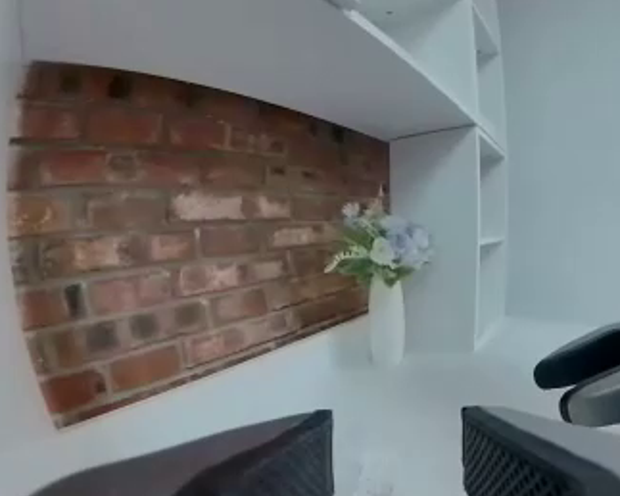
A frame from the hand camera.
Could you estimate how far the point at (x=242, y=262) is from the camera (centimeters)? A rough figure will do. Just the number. 55
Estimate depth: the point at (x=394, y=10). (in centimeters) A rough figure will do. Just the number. 60
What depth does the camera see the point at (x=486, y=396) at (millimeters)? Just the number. 384
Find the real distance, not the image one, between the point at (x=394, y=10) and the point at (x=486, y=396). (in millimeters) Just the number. 888
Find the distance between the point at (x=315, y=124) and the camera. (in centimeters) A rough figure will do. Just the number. 65
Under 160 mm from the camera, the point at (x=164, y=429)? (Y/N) N
